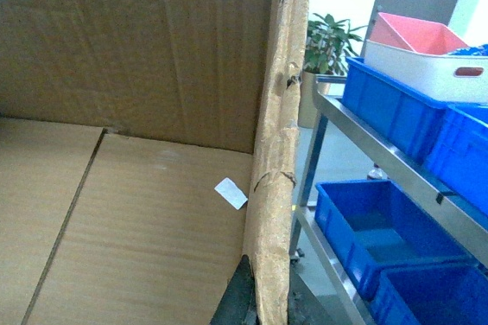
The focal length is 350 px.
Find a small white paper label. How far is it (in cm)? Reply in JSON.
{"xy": [226, 187], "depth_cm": 30.3}
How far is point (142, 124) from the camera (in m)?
0.314
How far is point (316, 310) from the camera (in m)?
0.072
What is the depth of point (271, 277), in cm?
7.6
